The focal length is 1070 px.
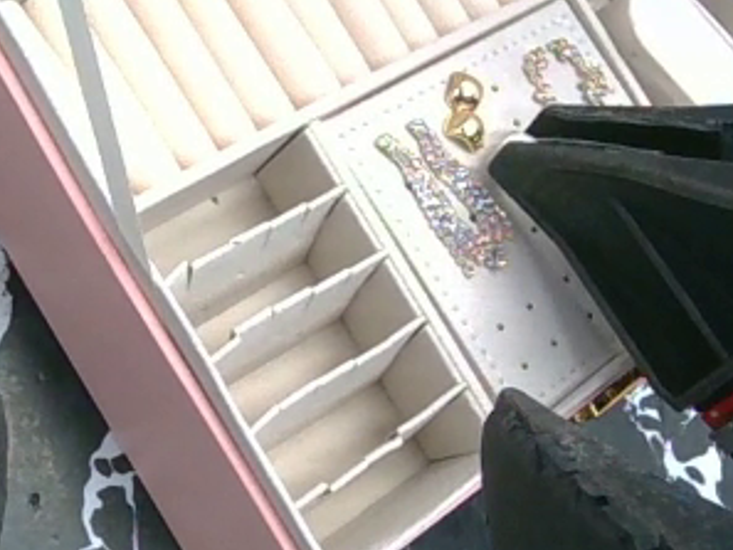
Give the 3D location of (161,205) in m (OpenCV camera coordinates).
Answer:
(-0.050, -0.017, 0.256)

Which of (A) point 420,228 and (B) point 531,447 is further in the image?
(A) point 420,228

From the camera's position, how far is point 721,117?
0.271 m

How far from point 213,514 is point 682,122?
0.155 m

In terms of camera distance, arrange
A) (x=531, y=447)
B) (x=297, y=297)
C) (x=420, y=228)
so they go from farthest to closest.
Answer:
(x=420, y=228), (x=297, y=297), (x=531, y=447)

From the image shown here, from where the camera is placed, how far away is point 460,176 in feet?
0.973

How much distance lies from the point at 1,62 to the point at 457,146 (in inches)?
4.92

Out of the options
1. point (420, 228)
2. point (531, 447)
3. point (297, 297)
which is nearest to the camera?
point (531, 447)

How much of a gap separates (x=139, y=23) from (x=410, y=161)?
0.081 metres

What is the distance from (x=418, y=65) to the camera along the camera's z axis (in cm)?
30.0

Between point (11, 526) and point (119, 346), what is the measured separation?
0.069 m

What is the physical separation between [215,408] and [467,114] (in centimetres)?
11.3

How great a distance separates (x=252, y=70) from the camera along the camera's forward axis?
28.4cm

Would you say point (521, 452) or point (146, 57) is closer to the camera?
point (521, 452)

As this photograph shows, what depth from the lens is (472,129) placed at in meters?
0.302

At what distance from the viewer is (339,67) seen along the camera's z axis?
298 mm

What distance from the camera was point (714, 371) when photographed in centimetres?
26.0

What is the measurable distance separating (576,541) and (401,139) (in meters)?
0.195

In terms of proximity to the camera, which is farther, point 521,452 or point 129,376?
point 129,376

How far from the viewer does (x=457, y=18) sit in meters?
0.322

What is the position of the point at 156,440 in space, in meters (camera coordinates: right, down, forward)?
(-0.056, 0.044, 0.280)

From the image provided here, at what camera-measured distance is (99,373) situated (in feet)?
0.957

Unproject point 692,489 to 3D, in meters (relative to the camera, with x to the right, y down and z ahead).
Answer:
(0.119, 0.080, 0.409)
